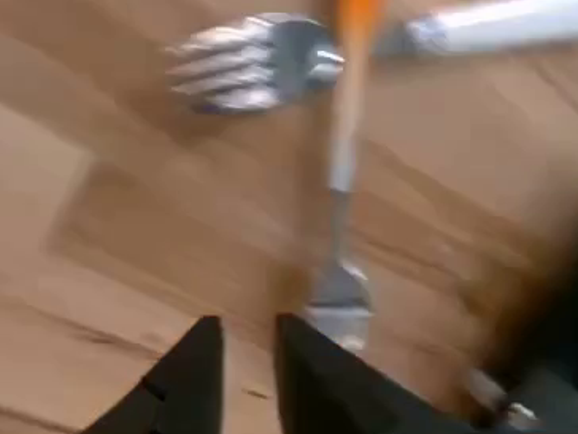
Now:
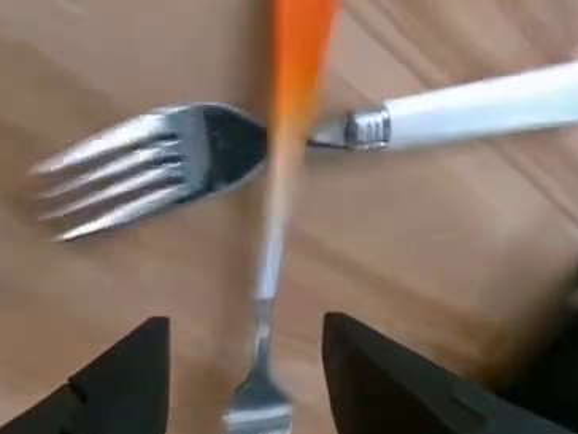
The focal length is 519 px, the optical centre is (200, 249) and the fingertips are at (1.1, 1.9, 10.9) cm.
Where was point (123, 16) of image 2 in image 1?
out of view
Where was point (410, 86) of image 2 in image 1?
out of view
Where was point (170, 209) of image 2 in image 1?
[267, 106]
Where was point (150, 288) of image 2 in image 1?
[243, 184]
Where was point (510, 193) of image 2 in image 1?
[544, 103]
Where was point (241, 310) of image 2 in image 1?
[318, 209]
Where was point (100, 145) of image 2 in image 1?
[218, 38]
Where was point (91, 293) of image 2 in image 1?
[194, 186]
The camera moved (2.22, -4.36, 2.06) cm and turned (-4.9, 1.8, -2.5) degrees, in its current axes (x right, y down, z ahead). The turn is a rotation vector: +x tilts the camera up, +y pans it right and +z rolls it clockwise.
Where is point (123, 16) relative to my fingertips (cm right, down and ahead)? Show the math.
Match in image 1: out of view, so can't triangulate
Depth by eye ≈ 10.9 cm
Right of the camera = (x - centre x) * depth / focal length = (123 - 200) * 10.9 / 519 = -1.6 cm
Down from the camera = (y - centre y) * depth / focal length = (16 - 249) * 10.9 / 519 = -4.9 cm
Offset = (right, down, depth) - fingertips = (-1.6, -4.9, 10.9) - (1.1, 1.9, 10.9) = (-2.7, -6.8, 0.0) cm
Would closing now pinch that exact spot? no
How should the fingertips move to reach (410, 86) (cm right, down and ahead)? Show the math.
Match in image 1: out of view, so can't triangulate
Depth by eye ≈ 13.4 cm
Right of the camera = (x - centre x) * depth / focal length = (410 - 200) * 13.4 / 519 = 5.4 cm
Down from the camera = (y - centre y) * depth / focal length = (86 - 249) * 13.4 / 519 = -4.2 cm
Offset = (right, down, depth) - fingertips = (5.4, -4.2, 13.4) - (1.1, 1.9, 10.9) = (4.3, -6.1, 2.5) cm
Would closing now pinch that exact spot? no
